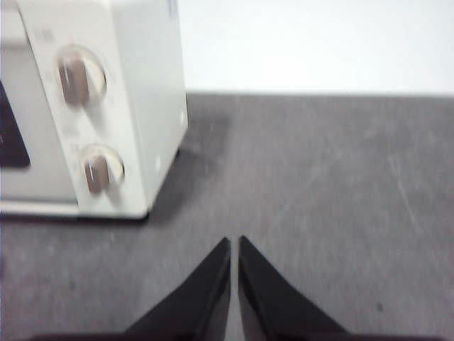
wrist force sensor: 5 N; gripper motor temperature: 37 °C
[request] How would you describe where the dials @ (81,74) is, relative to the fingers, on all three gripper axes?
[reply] 0.106 m left, 0.053 m up and 0.128 m forward, gripper frame.
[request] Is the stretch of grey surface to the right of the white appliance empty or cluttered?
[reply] It's empty, apart from my gripper at the bottom edge.
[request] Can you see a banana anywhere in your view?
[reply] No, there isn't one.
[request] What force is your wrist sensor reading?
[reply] 5 N
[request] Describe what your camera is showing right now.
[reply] A white appliance with two round knobs on its front, partly in view at the left, sits on a dark grey surface in front of a white background, with dark gripper fingers at the bottom edge.
